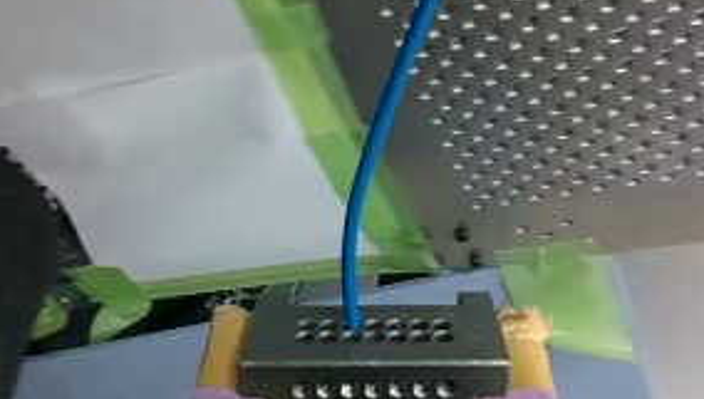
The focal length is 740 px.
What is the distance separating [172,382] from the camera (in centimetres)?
69.0

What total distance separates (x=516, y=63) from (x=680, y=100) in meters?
0.093

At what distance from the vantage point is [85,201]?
60.7 cm

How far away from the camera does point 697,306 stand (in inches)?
21.44

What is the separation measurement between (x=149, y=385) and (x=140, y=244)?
0.155 metres

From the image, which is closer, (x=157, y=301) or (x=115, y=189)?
(x=115, y=189)

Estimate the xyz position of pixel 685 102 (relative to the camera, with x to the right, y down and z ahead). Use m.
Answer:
(0.185, -0.054, 0.414)

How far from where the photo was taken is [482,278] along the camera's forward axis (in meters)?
0.556

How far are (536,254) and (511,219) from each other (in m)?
0.040

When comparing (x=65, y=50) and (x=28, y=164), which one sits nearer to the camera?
(x=65, y=50)

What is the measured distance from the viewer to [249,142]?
505 mm

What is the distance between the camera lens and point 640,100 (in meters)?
0.418

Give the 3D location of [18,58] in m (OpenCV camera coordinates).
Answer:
(-0.219, -0.093, 0.501)

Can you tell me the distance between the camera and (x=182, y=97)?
489 millimetres

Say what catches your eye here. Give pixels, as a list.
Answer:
- connector (373, 358)

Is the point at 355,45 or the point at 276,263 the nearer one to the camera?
the point at 355,45

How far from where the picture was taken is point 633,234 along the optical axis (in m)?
0.500

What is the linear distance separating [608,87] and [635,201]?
9.6cm
